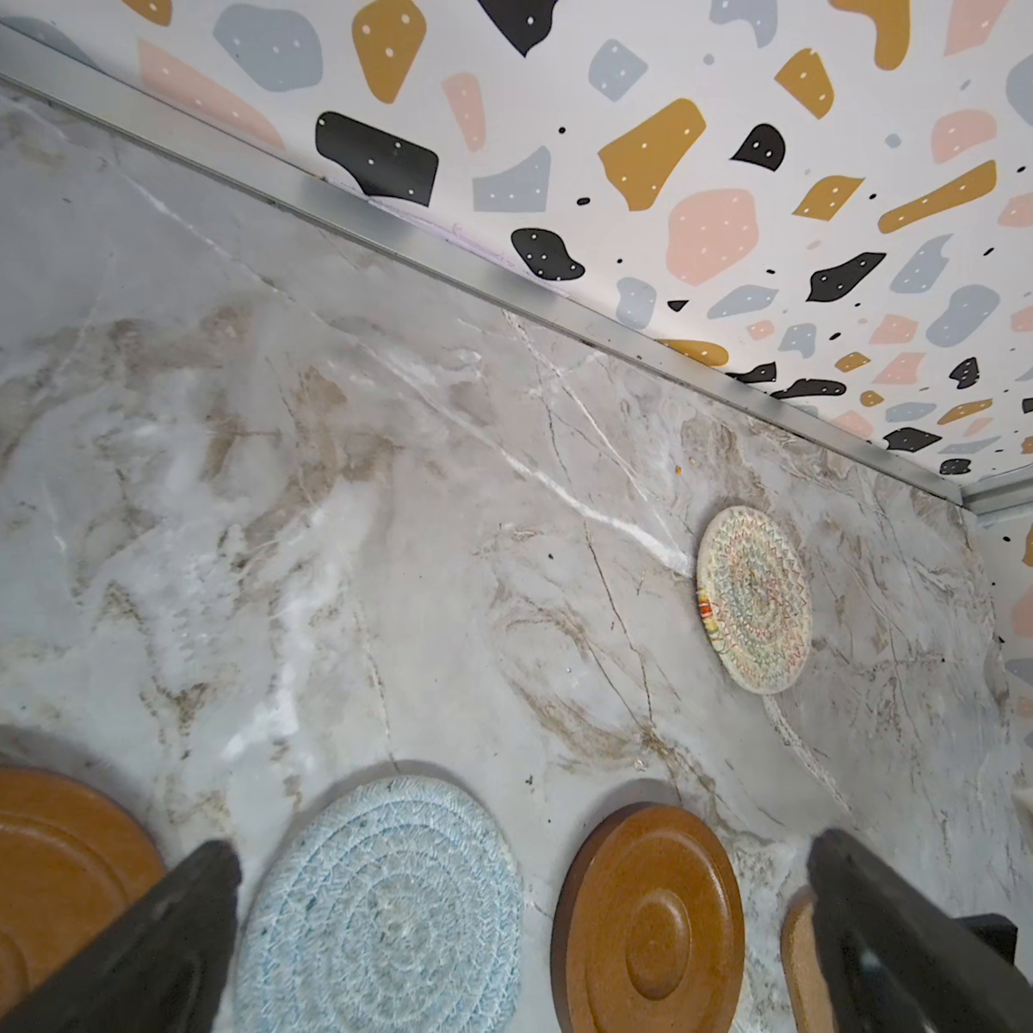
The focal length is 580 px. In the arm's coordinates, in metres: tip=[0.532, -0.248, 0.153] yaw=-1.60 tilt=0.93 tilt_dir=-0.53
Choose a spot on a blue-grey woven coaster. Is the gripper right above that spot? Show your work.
Blue-grey woven coaster: pixel (384, 916)
Spot straight below the gripper: (303, 809)
Offset right in the picture ≈ 0.030 m
Offset up in the picture ≈ -0.034 m
Picture right, in the arm's axes = (cos(yaw), sin(yaw)) = (cos(-1.60), sin(-1.60)) = (-0.029, -1.000)
Picture up, in the arm's axes = (-sin(yaw), cos(yaw)) = (1.000, -0.029)
Move = offset right × picture right + offset up × picture up = 0.030 × (-0.029, -1.000) + (-0.034) × (1.000, -0.029) = (-0.035, -0.029) m
Goal = tip + move = (0.532, -0.248) + (-0.035, -0.029) = (0.497, -0.277) m
Distance to move = √((-0.035)² + (-0.029)²) = 0.045 m
Lined up (within 0.02 m)? 0.045 ≥ 0.02, so no
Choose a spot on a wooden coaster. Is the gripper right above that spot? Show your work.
Wooden coaster: pixel (647, 919)
Spot straight below the gripper: (303, 809)
Offset right in the picture ≈ 0.155 m
Offset up in the picture ≈ -0.052 m
Picture right, in the arm's axes = (cos(yaw), sin(yaw)) = (cos(-1.60), sin(-1.60)) = (-0.029, -1.000)
Picture up, in the arm's axes = (-sin(yaw), cos(yaw)) = (1.000, -0.029)
Move = offset right × picture right + offset up × picture up = 0.155 × (-0.029, -1.000) + (-0.052) × (1.000, -0.029) = (-0.056, -0.153) m
Goal = tip + move = (0.532, -0.248) + (-0.056, -0.153) = (0.476, -0.401) m
Distance to move = √((-0.056)² + (-0.153)²) = 0.163 m
Lined up (within 0.02 m)? 0.163 ≥ 0.02, so no
